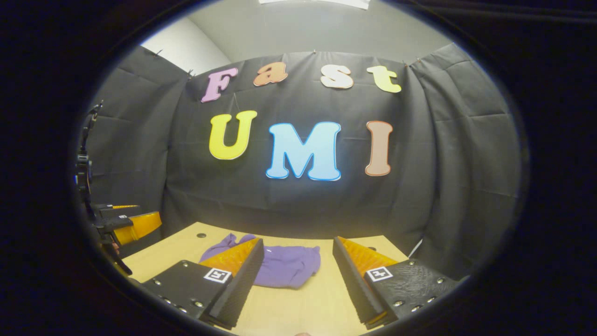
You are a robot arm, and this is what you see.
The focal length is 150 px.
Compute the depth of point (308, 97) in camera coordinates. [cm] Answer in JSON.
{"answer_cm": 69.7}
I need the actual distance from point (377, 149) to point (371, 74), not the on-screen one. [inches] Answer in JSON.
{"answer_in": 21.9}
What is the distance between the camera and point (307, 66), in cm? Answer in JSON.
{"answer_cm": 70.9}
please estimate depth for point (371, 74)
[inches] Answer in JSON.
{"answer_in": 25.4}
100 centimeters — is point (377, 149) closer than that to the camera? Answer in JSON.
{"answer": true}
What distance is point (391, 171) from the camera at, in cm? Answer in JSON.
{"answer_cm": 64.6}
